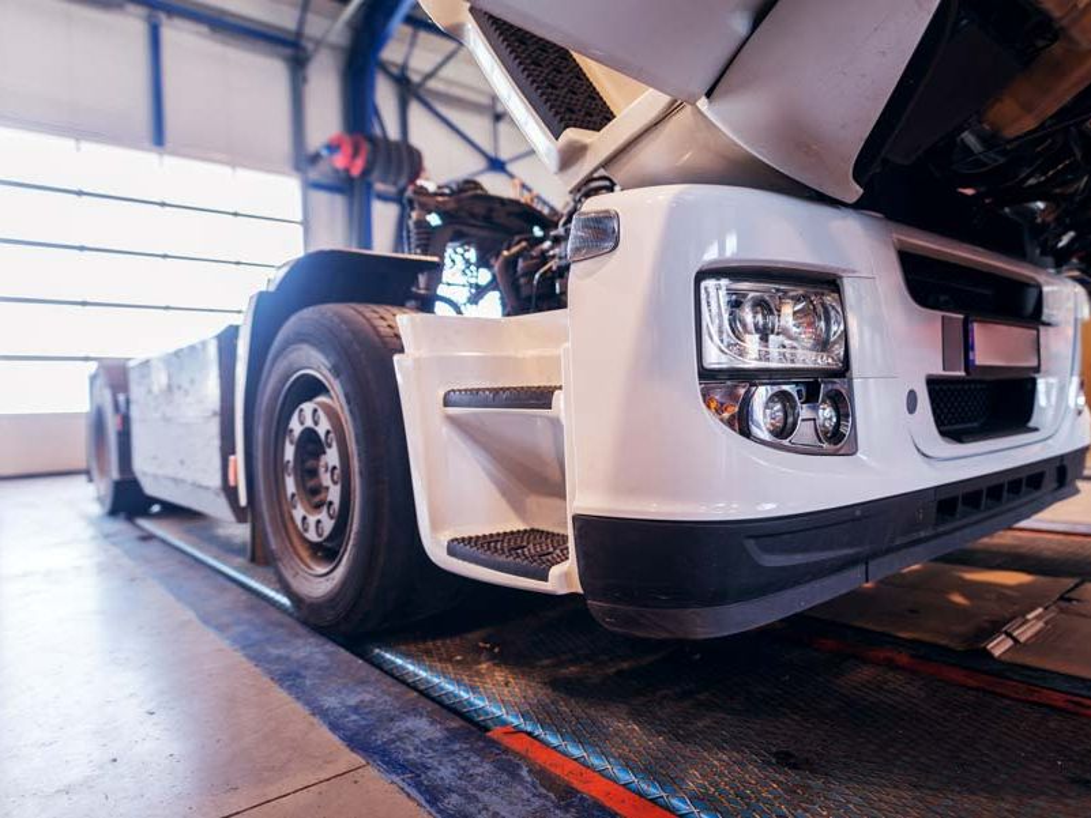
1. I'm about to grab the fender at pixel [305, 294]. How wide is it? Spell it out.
Forty-seven centimetres
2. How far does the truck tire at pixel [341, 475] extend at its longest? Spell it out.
Ninety-nine centimetres
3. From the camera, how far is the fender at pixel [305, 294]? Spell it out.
Three hundred twenty-five centimetres
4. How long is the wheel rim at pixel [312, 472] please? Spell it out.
Sixty-six centimetres
